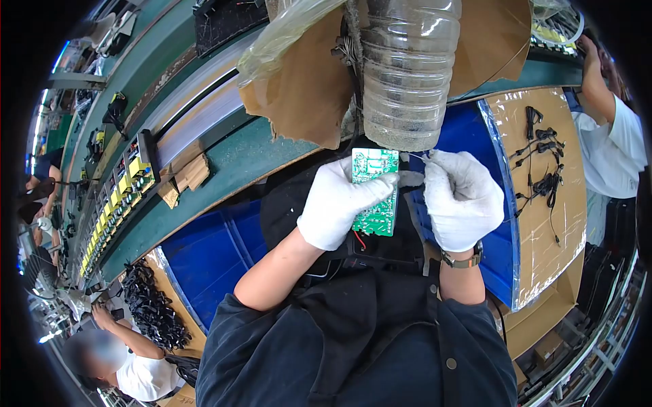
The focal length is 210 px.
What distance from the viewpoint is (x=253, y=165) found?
27.5 cm

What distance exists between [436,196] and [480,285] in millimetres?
247

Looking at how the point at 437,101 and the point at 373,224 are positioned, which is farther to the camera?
the point at 373,224

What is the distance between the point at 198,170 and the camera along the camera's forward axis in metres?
0.265

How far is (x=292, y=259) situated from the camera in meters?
0.254

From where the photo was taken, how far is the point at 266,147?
26.9 centimetres

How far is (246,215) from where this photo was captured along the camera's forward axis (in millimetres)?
771

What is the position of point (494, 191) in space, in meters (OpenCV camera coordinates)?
(0.130, -0.021, 0.133)

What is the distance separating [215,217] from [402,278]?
602mm

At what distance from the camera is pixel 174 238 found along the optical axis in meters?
0.408

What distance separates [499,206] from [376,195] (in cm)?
11.3

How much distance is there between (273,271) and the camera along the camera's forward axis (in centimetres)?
27.4

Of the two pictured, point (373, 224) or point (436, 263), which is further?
point (436, 263)

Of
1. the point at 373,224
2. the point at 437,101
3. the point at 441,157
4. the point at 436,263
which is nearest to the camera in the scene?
the point at 437,101

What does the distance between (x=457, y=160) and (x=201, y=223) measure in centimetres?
64.5

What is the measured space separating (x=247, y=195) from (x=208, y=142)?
1.793 feet

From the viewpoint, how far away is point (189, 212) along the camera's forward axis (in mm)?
294

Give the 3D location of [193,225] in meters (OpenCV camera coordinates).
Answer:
(-0.414, 0.024, 0.503)

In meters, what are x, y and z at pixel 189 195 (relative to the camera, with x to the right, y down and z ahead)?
(-0.250, -0.037, 0.290)

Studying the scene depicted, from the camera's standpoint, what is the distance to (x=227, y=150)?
271 millimetres

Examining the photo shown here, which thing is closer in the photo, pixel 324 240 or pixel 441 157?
pixel 441 157

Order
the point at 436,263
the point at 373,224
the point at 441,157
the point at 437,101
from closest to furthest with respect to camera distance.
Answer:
the point at 437,101 < the point at 441,157 < the point at 373,224 < the point at 436,263

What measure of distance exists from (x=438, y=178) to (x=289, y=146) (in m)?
0.197
